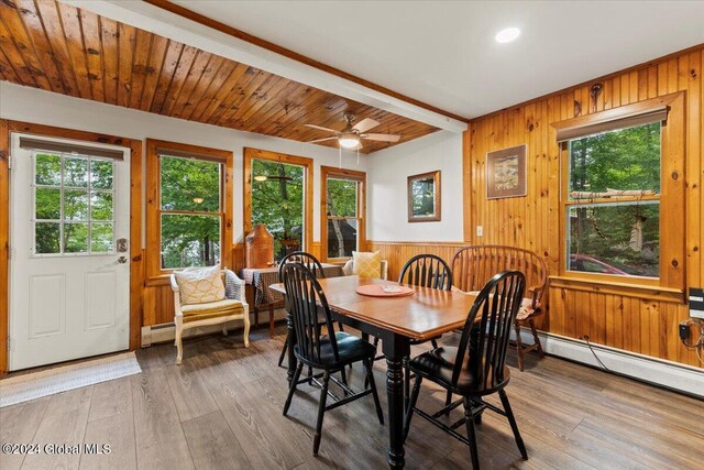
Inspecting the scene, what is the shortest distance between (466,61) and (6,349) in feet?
15.4

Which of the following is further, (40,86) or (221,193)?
(221,193)

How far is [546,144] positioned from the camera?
321cm

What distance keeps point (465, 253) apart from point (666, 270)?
174cm

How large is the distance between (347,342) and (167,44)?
2.49 meters

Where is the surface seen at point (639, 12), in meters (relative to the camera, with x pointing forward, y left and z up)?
(1.98, -1.81, 1.39)

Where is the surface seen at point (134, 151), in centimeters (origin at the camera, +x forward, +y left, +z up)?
(343, 236, 91)

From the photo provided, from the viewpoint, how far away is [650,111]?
2561mm

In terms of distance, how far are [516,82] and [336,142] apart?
251cm

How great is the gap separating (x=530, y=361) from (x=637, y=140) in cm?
217

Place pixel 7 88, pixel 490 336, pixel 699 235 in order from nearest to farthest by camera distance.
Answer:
pixel 490 336 → pixel 699 235 → pixel 7 88

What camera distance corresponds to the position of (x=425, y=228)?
14.9 feet

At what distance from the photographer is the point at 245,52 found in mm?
2264

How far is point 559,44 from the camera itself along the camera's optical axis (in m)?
2.31

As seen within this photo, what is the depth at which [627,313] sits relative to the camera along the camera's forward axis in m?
2.70

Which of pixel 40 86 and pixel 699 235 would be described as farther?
pixel 40 86

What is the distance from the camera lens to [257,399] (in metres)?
2.32

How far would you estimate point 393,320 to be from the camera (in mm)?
1621

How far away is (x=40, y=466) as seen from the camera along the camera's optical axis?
168 cm

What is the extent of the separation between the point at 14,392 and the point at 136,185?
204 centimetres

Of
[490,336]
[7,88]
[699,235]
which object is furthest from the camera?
[7,88]

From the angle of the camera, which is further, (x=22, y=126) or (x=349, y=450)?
(x=22, y=126)

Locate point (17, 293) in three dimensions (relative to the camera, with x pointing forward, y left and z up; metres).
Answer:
(2.87, 3.05, -0.53)
